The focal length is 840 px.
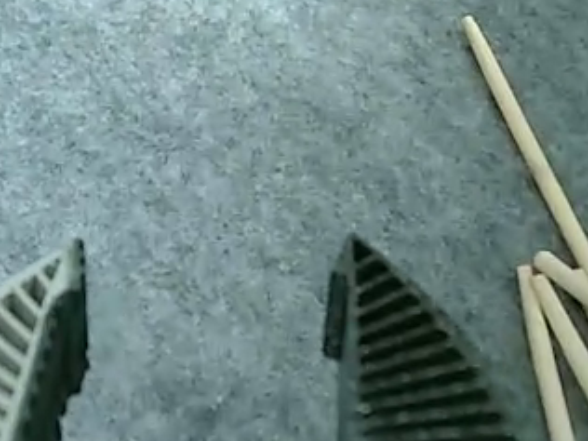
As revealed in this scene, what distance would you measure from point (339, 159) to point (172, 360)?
2.75 inches

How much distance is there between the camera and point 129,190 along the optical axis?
0.670 ft

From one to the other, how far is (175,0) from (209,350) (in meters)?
0.10

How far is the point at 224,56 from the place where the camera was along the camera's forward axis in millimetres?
225

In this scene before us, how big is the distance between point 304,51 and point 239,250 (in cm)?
6.2

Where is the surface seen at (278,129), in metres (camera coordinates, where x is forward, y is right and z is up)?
(0.223, -0.004, 0.024)

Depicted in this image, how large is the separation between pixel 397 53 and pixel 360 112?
2.4 cm

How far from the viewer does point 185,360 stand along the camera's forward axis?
19.6cm

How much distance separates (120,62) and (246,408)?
0.09 m

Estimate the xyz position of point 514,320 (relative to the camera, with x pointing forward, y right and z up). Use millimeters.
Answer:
(230, 55, -25)

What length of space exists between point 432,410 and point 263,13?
0.16m

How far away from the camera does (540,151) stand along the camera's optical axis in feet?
0.81

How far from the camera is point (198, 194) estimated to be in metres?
0.21

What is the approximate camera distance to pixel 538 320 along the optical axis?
0.23 meters

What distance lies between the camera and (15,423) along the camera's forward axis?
3.68 inches

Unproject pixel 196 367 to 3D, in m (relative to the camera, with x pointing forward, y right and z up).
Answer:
(0.197, -0.022, -0.033)

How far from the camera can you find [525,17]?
269mm

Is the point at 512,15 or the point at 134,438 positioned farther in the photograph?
the point at 512,15

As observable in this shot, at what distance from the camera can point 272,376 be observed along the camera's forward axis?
20.2 centimetres
